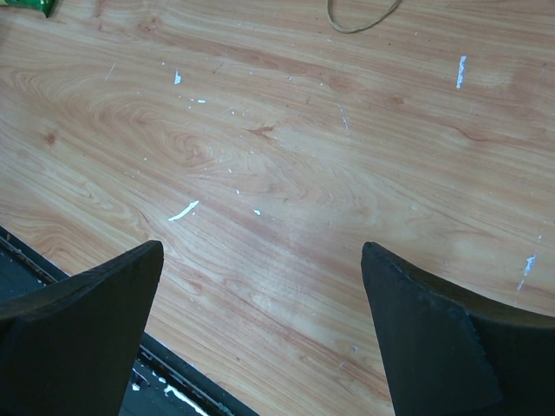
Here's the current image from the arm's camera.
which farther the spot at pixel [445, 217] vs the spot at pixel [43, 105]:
the spot at pixel [43, 105]
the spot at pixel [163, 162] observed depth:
32.3 centimeters
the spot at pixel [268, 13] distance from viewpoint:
31.4 centimeters
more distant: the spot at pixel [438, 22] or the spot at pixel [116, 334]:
the spot at pixel [438, 22]
